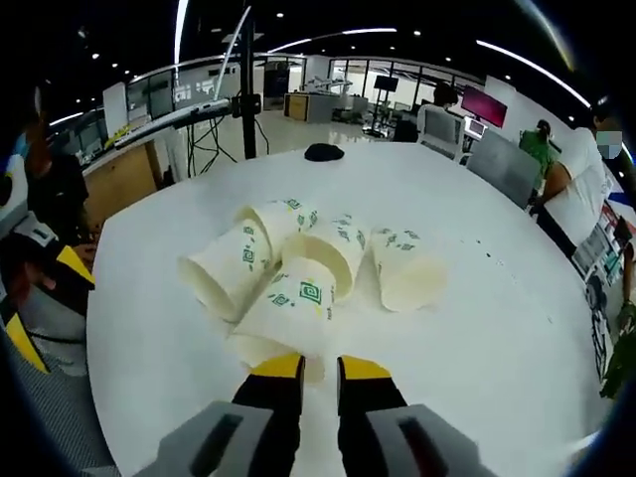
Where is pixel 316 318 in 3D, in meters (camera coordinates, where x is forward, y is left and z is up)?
(0.133, 0.002, -0.043)

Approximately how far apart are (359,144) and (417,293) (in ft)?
1.921

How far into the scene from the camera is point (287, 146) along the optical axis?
104.06 inches

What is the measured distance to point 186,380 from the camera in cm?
13.3

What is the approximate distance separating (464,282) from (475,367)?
4.85 inches

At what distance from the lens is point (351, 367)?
0.095 meters

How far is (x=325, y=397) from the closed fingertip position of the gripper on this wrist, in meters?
0.064

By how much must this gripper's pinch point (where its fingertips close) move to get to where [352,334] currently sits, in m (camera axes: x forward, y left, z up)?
(0.057, -0.020, -0.021)

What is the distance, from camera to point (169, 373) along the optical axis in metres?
0.133

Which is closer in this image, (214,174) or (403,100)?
(214,174)

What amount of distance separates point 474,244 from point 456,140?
1.667 m

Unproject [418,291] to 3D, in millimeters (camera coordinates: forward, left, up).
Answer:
(191, -100, -38)

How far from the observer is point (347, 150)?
21.68 inches

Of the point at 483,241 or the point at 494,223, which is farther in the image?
the point at 494,223

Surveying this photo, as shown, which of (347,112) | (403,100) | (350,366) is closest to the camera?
(350,366)

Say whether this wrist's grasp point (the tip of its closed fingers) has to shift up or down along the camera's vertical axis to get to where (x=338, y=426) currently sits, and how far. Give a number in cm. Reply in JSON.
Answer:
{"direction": "down", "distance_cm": 8.2}

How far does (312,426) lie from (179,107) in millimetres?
6424

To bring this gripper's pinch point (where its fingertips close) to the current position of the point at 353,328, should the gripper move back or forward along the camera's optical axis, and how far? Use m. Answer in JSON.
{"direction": "forward", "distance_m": 0.062}

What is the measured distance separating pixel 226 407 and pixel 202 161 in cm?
301.3

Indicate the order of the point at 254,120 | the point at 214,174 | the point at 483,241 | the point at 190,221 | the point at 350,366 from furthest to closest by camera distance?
the point at 254,120 > the point at 214,174 > the point at 483,241 > the point at 190,221 > the point at 350,366

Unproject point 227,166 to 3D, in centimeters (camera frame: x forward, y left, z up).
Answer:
(42.8, 21.7, 20.6)

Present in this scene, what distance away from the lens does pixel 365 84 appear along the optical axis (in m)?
3.633

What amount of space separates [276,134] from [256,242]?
3625 millimetres

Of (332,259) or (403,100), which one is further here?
(403,100)

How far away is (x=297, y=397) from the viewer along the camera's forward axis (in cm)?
7.0

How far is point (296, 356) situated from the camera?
0.104 metres

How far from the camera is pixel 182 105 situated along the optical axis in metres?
3.563
